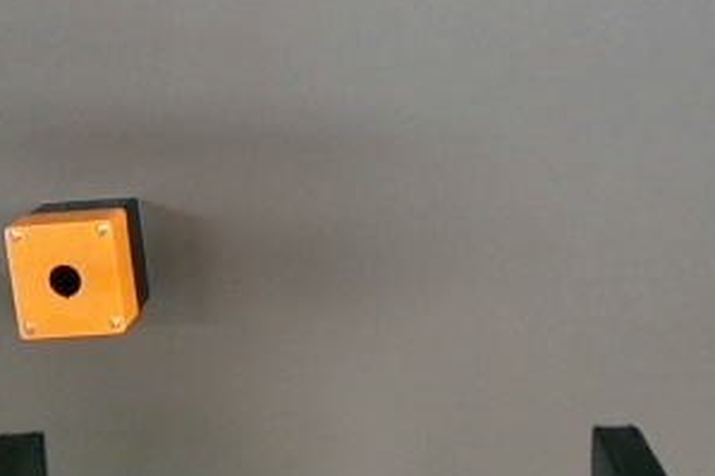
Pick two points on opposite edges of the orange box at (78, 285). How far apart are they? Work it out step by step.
Actual span ~ 8.9 cm
Endpoints: (69, 202), (84, 332)
Apparent span = sqrt((84 - 69)**2 + (332 - 202)**2) = 131 px
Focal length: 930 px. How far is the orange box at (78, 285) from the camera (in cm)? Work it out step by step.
Distance = focal length * actual span / apparent span = 930 * 8.9 / 131 = 63.2 cm
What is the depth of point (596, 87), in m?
0.645
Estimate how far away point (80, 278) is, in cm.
61.8
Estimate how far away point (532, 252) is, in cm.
66.4
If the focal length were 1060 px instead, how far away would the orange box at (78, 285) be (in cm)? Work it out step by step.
Distance = focal length * actual span / apparent span = 1060 * 8.9 / 131 = 72.0 cm
